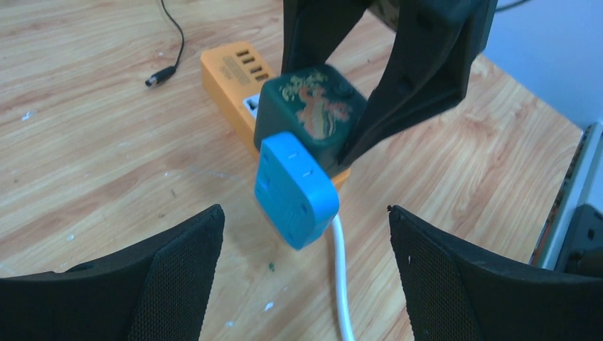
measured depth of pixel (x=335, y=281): 219 millimeters.
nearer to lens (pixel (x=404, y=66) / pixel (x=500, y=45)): Pixel (x=404, y=66).
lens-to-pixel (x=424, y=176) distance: 299 millimeters.
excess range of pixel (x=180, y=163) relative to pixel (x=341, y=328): 32 millimeters.
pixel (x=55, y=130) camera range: 219 millimeters.
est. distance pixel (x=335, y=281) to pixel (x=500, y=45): 497 millimeters.
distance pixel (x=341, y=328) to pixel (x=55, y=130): 245 millimeters.
